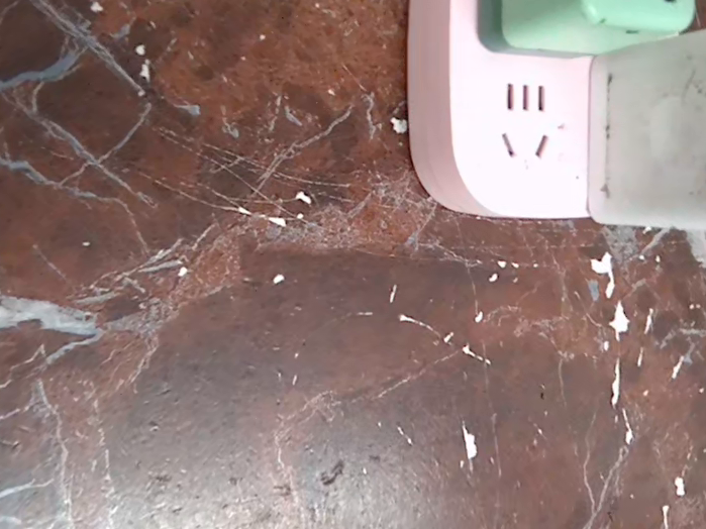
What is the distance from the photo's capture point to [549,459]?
277mm

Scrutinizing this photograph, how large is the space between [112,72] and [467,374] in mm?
156

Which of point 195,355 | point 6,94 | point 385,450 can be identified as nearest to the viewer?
point 6,94

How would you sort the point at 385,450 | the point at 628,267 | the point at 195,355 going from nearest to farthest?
the point at 195,355 → the point at 385,450 → the point at 628,267

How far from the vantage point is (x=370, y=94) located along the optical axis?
0.742ft

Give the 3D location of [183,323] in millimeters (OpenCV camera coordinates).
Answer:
(-52, 16, 207)

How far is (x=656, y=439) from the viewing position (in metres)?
0.302

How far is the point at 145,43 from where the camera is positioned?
0.194m

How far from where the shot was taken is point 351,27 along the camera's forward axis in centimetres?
22.1

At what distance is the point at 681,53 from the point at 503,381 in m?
0.125

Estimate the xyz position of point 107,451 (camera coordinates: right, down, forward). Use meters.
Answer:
(-0.072, 0.051, 0.201)

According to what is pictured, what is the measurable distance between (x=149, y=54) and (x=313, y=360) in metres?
0.104

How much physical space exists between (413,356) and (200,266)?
8.3cm

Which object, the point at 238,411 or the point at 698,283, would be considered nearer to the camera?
the point at 238,411

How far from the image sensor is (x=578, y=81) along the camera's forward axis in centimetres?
22.6

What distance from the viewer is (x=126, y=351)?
20.1 cm

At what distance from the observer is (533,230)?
262 millimetres

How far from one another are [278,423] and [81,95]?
0.368ft

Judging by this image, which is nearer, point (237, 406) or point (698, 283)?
point (237, 406)

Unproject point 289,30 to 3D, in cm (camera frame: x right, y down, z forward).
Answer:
(-2.0, -6.9, 21.2)

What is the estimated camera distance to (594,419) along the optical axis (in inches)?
11.25

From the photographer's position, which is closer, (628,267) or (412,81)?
(412,81)

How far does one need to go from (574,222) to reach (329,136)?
4.31 inches
